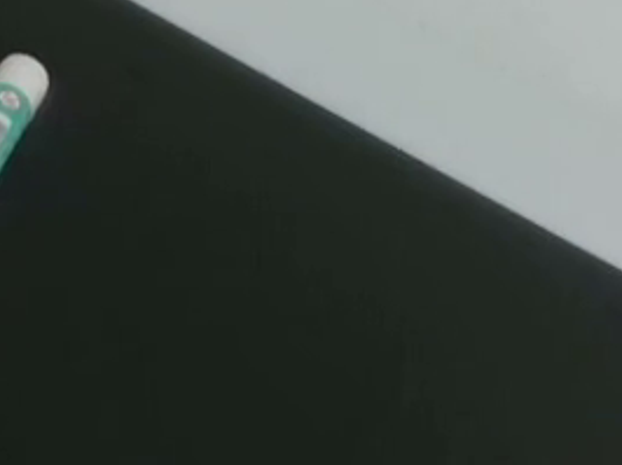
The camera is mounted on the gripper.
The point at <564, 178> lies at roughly 68 centimeters from the camera.
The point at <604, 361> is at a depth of 63 centimeters.
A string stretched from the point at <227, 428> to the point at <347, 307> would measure 10 centimeters.
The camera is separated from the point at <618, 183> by 68 centimeters.
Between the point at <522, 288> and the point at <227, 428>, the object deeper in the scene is the point at <522, 288>.
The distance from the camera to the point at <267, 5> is 65 centimeters.
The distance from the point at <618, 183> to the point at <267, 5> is 18 centimeters.
